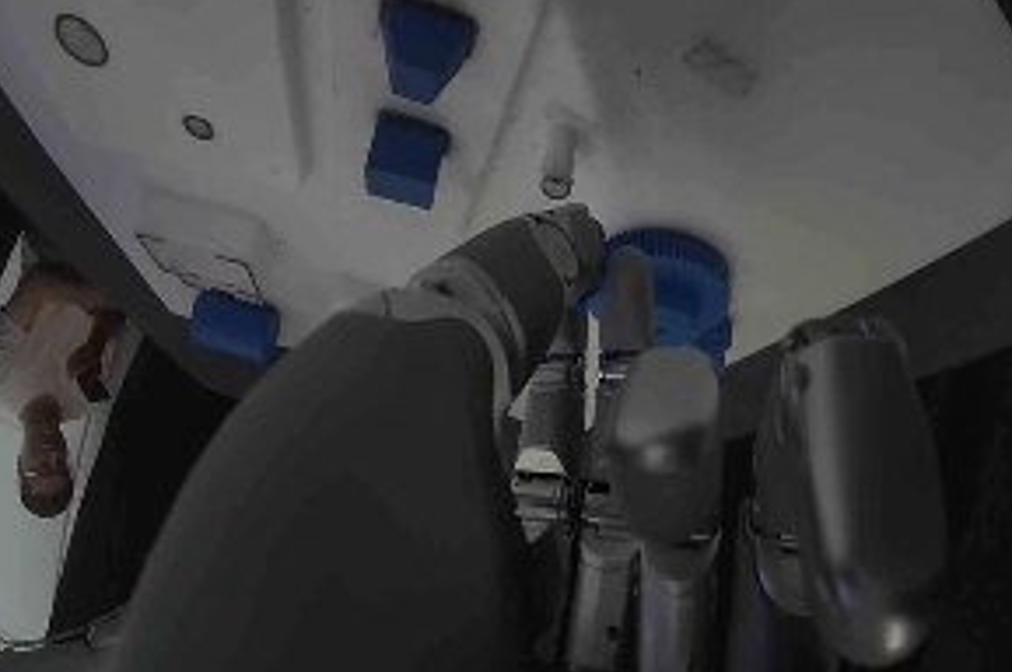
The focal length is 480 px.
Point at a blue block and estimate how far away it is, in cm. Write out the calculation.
Pixel: (425, 47)
Opposite edges: (405, 100), (433, 6)
Size in the image = sqrt((433 - 405)**2 + (100 - 6)**2) = 98 px
Physical size ~ 2.1 cm
Depth = focal length * physical size / size in the image = 480 * 2.1 / 98 = 10.3 cm
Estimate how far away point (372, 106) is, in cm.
13.9
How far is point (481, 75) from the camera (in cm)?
12.1
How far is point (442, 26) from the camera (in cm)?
10.3
